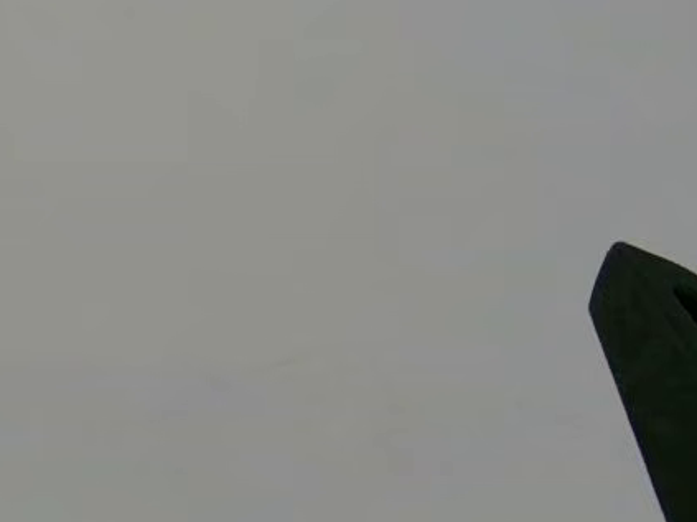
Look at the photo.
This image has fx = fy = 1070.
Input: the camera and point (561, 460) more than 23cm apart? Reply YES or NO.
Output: YES.
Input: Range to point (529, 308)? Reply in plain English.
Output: Depth: 37.0cm.
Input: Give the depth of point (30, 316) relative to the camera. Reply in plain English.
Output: Roughly 32.2cm from the viewpoint.
